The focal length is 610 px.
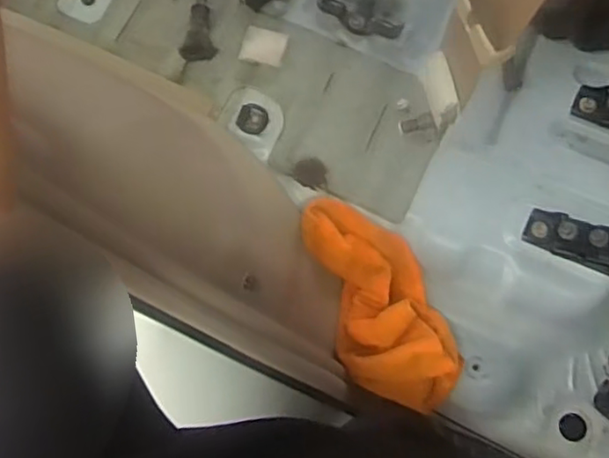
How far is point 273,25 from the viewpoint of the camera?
875mm

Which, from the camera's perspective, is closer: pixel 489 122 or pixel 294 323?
pixel 294 323

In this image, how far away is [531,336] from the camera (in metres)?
0.843

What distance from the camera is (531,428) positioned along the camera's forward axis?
2.896 feet

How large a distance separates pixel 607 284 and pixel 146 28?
0.718 m

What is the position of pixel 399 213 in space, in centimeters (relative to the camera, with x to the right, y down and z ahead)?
(12.8, -2.1, 82.7)

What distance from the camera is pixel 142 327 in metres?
0.589

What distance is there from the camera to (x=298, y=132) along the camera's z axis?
847 millimetres

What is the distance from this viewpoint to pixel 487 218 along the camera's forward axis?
833 mm

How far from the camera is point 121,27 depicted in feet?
2.876

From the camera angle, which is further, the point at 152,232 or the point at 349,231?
the point at 349,231

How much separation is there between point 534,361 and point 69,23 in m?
0.810

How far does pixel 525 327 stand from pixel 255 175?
0.418 metres

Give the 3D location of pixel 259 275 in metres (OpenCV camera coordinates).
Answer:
(-0.055, 0.056, 0.741)

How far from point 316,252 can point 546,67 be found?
422 millimetres

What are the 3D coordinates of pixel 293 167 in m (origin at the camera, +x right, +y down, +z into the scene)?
(-0.015, -0.083, 0.831)

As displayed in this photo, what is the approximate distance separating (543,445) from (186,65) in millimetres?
741

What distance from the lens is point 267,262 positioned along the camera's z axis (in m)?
0.754

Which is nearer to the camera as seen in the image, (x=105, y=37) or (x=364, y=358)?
(x=364, y=358)

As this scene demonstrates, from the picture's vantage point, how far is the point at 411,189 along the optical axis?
0.830 meters

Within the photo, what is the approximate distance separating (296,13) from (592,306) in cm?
57.9

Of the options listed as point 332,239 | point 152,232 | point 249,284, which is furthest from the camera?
point 332,239

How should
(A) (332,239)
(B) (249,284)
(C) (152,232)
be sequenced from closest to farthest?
(C) (152,232)
(B) (249,284)
(A) (332,239)
